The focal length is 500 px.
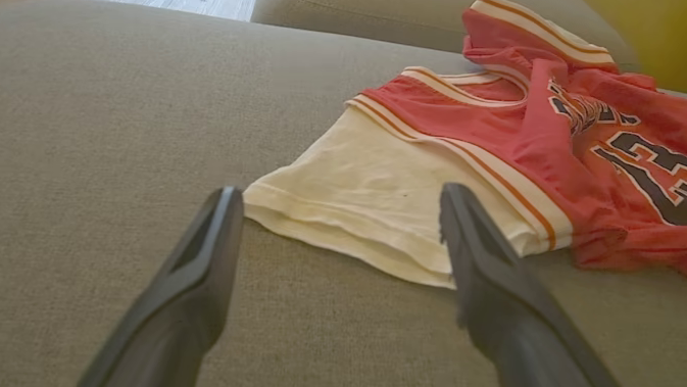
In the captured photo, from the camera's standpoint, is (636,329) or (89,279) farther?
(636,329)

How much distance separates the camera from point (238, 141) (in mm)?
291

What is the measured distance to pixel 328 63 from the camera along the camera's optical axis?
0.40m

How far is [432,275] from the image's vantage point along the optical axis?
24.1 centimetres

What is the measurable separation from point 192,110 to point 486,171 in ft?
0.59

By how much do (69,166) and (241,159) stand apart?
0.287ft

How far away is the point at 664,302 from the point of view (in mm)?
261

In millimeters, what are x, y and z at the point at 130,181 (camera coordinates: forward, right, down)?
(253, -108, -6)

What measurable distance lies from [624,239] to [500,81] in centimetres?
20.7

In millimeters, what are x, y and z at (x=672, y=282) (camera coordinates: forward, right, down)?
(271, 177, 48)

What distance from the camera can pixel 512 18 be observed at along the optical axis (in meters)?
0.43

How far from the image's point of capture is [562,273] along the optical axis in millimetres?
260

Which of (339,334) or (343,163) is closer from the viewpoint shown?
(339,334)

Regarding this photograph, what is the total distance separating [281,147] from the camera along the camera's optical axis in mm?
295

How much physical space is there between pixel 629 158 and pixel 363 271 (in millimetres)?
231

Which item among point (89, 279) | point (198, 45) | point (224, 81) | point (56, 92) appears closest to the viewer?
point (89, 279)

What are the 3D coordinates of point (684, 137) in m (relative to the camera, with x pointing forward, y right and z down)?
(0.360, 0.249, -0.041)

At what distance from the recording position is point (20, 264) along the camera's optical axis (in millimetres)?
208

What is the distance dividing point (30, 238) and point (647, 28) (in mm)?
880

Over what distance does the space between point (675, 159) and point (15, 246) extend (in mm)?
410

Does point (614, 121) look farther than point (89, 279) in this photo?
Yes

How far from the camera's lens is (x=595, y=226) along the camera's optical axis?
25.3cm

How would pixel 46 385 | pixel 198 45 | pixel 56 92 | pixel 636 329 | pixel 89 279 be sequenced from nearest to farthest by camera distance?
pixel 46 385 < pixel 89 279 < pixel 636 329 < pixel 56 92 < pixel 198 45
